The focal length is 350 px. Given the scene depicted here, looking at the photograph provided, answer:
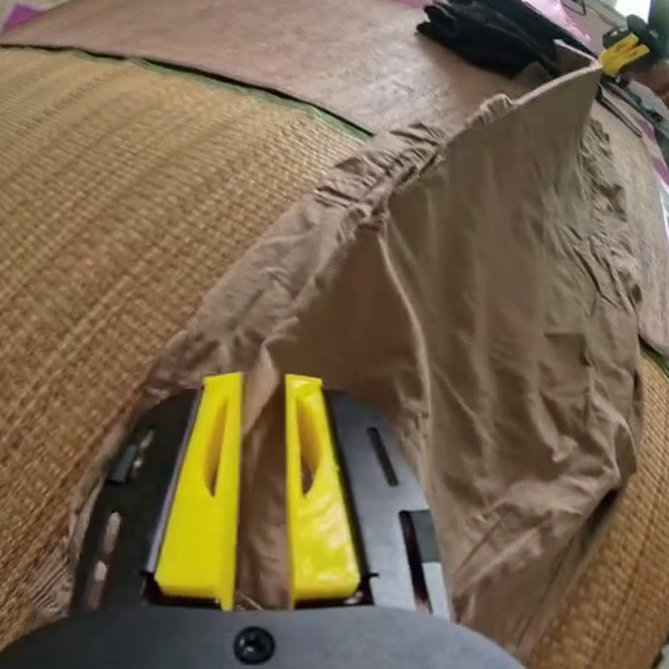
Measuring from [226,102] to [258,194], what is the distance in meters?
0.284

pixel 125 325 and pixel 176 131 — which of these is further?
pixel 176 131

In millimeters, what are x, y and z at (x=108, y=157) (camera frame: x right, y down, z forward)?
(-336, -291, 446)

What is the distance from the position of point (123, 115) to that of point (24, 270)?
367 millimetres

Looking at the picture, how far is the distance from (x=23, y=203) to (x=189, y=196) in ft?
0.900

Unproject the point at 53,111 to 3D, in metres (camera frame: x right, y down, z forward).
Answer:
(-0.542, -0.489, 0.498)

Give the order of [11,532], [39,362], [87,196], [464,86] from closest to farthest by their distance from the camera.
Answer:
[11,532] → [39,362] → [87,196] → [464,86]

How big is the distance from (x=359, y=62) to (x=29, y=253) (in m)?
0.844

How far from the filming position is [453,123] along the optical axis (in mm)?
650

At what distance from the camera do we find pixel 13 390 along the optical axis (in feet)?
0.880

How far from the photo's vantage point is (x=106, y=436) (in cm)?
27.5

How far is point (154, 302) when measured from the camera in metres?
0.348

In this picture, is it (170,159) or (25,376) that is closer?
(25,376)

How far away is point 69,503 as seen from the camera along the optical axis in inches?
9.31

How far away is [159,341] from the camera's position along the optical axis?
1.073ft

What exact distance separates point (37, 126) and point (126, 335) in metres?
0.573

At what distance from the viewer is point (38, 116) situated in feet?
1.598

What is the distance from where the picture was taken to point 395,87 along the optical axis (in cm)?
70.6

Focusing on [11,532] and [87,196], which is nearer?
[11,532]

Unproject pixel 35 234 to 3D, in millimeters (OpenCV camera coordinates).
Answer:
(-395, -152, 360)

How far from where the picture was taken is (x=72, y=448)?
0.261m

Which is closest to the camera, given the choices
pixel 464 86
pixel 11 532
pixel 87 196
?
pixel 11 532

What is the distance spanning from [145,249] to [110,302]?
3.15 inches
